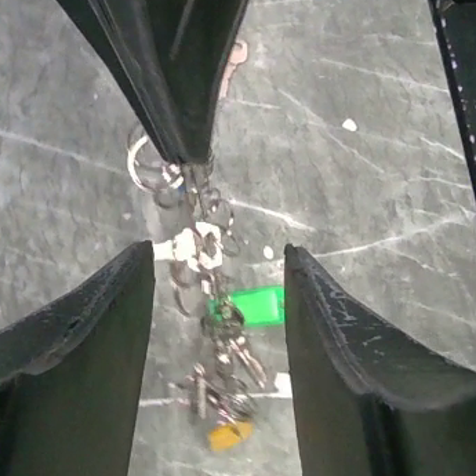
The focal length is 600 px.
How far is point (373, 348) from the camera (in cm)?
8.2
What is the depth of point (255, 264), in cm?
36.7
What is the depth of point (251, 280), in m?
0.36
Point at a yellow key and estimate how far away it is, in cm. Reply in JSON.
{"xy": [229, 433], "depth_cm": 32.4}
